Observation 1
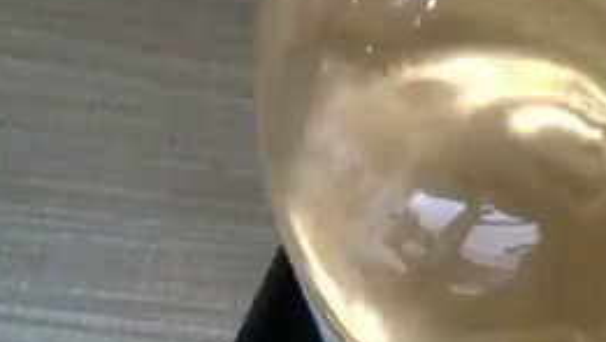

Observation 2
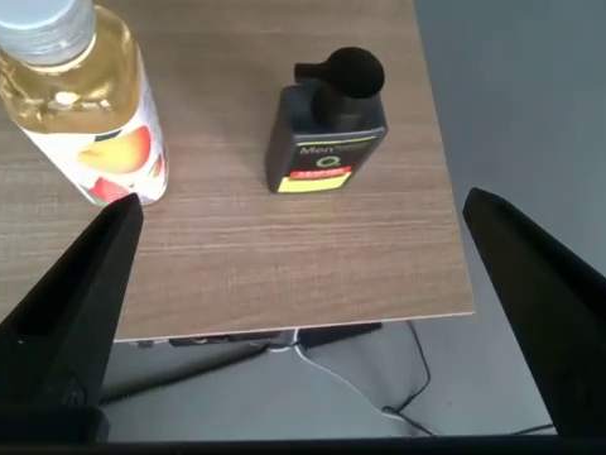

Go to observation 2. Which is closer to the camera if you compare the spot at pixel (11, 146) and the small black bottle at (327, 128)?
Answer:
small black bottle at (327, 128)
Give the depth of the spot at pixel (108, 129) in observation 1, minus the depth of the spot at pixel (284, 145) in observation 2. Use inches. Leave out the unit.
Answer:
-1.8
